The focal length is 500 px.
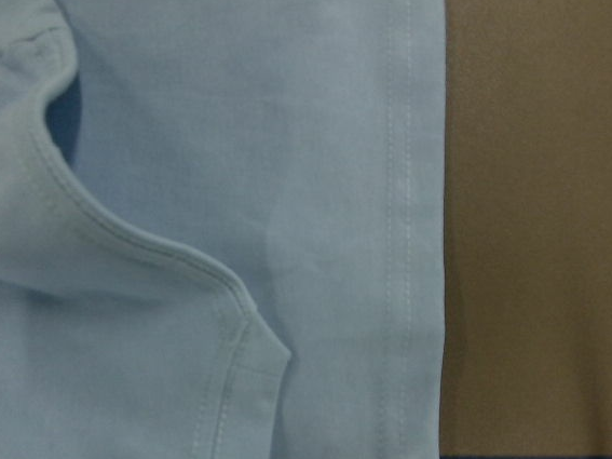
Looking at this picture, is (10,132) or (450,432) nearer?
(10,132)

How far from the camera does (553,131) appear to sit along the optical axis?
6.71 inches

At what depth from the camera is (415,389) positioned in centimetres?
15.9

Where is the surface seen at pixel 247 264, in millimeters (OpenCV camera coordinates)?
(-19, 11, 164)

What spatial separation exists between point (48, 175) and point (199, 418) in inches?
3.33

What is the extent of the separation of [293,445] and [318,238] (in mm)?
66

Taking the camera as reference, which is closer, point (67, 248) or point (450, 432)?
point (67, 248)

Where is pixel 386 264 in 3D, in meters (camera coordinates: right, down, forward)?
(0.026, 0.011, 0.163)

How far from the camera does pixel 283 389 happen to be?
0.158 meters

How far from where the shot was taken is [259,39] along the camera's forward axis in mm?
172

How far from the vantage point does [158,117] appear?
0.170 meters

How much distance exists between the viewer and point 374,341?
0.521ft

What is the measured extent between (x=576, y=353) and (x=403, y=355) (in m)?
0.058

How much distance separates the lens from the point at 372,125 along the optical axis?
170mm

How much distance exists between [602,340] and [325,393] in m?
0.093

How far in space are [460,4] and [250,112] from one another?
8.2 centimetres

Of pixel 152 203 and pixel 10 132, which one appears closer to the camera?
pixel 10 132

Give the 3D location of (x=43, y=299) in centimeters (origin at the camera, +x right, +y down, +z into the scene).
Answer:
(-8.4, 2.3, 16.0)

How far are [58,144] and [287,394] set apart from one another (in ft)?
0.373

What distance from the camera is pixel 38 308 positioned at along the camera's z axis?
0.160 metres

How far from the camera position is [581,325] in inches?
6.47
